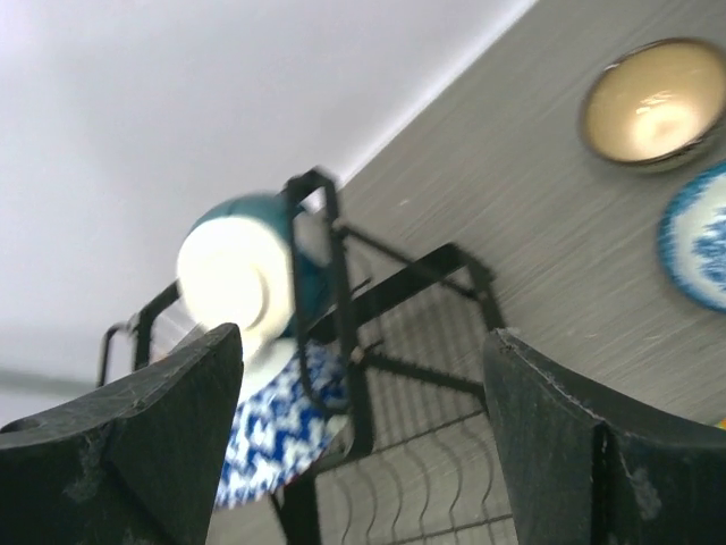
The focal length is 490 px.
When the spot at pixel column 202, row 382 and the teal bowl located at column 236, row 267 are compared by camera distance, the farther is the teal bowl located at column 236, row 267.
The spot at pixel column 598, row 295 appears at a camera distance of 17 inches.
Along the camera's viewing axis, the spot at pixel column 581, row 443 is 3 inches out.
